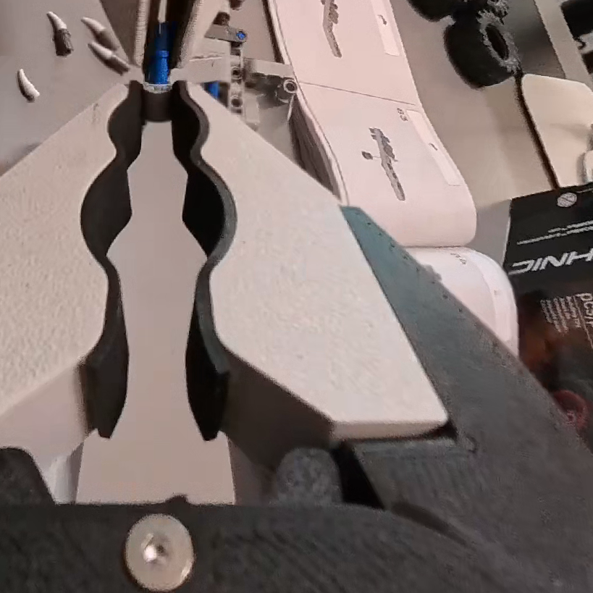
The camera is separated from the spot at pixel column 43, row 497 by 6.1 cm.
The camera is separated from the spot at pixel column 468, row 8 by 45.5 cm.
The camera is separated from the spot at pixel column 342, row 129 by 31.0 cm.
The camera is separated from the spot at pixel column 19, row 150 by 19.0 cm.
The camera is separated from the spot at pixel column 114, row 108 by 10.8 cm.
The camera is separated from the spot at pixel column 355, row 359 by 7.8 cm.
